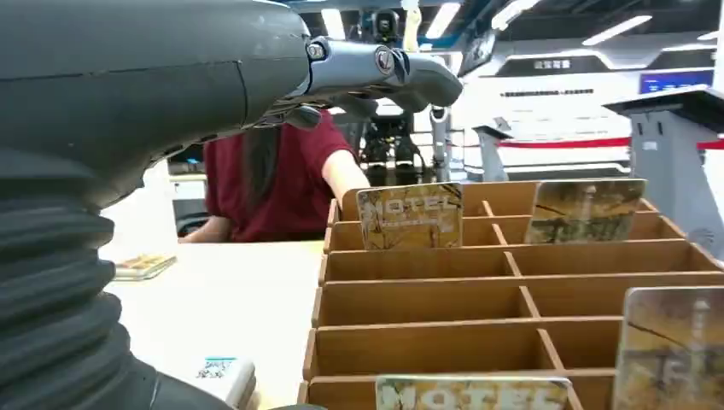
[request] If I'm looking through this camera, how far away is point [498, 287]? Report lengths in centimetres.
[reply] Around 15.2 centimetres
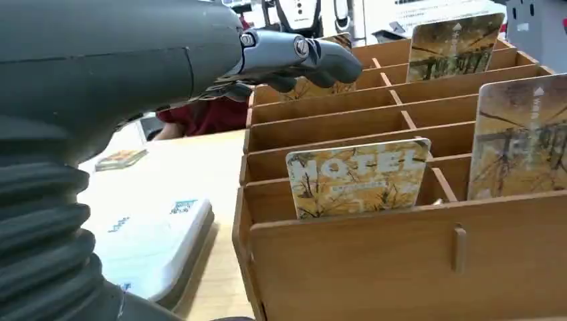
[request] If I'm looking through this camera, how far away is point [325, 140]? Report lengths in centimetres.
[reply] Around 16.0 centimetres
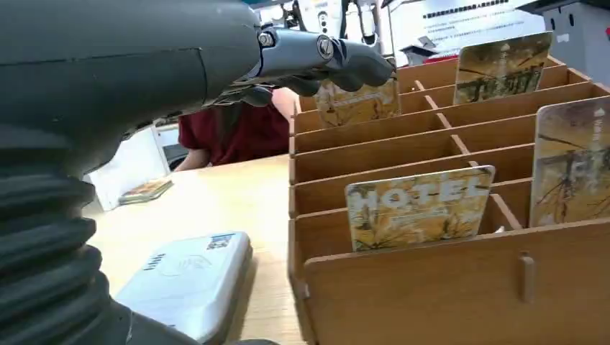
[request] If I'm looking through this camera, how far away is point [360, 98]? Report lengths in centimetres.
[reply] Around 17.0 centimetres
